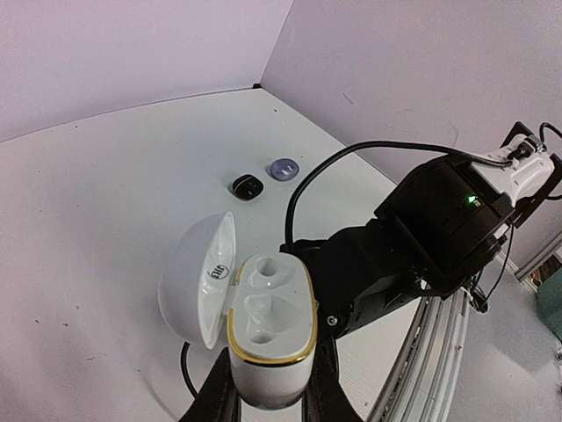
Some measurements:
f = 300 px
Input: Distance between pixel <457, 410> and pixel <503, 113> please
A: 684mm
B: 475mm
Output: A
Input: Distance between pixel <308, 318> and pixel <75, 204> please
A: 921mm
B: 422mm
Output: B
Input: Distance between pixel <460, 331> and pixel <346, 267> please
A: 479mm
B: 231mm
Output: A
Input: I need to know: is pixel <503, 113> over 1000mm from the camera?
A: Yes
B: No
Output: B
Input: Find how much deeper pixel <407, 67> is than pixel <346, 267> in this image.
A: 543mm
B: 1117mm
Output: A
